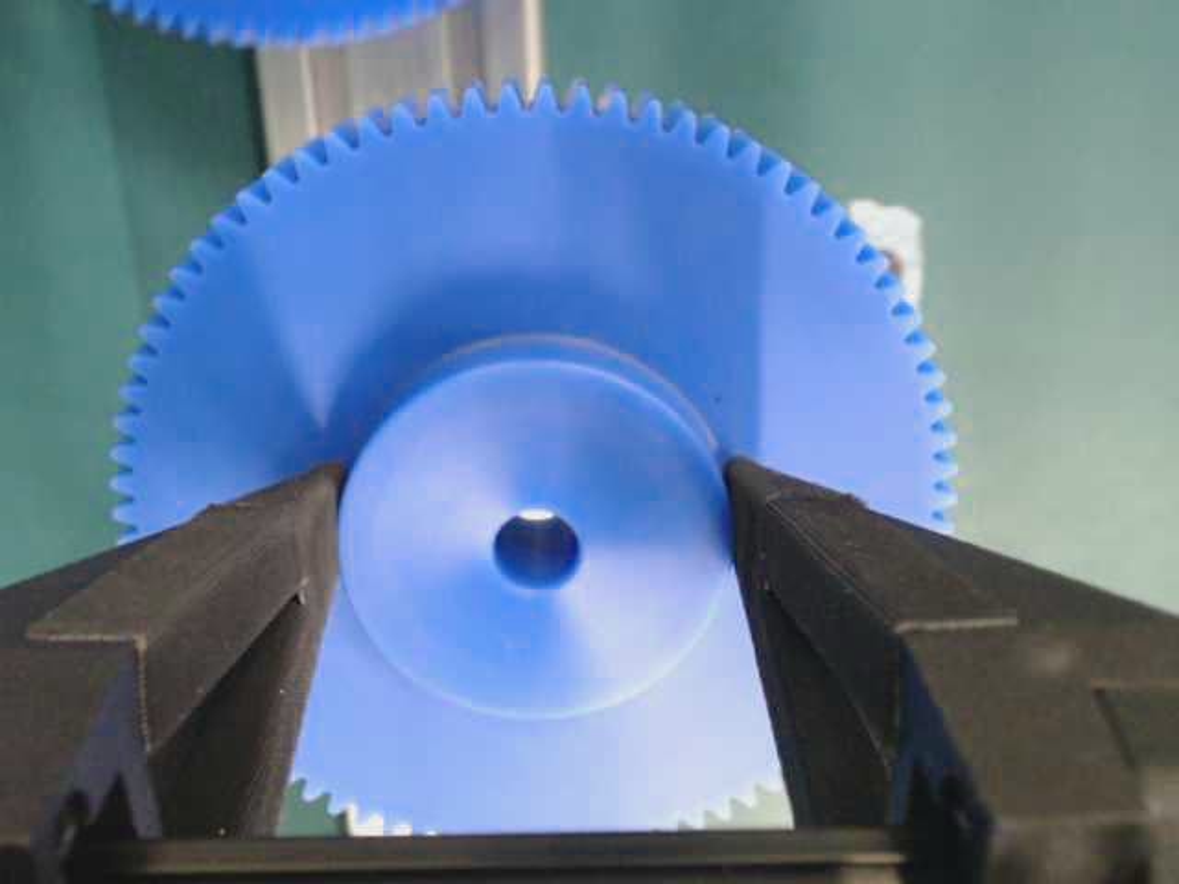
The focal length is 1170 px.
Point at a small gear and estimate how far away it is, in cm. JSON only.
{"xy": [529, 312], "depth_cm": 16.1}
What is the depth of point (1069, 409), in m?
0.311
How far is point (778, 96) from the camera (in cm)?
28.5
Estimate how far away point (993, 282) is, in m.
0.300
